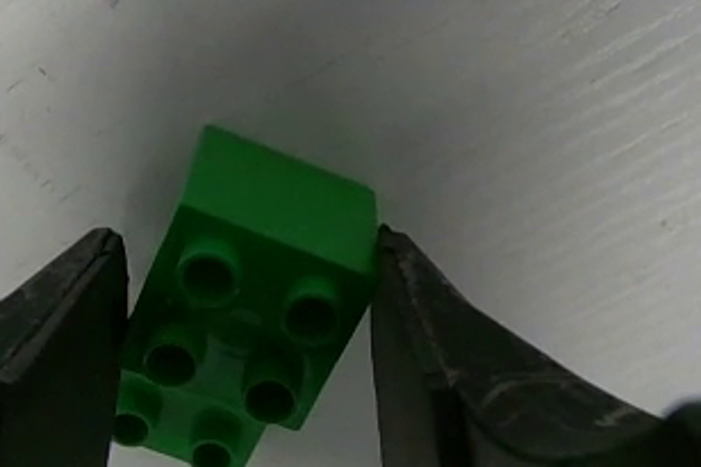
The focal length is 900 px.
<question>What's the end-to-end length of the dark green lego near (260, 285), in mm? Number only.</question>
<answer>57</answer>
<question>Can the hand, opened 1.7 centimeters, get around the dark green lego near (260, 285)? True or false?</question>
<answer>false</answer>
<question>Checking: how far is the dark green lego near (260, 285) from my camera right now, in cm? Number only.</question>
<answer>12.9</answer>
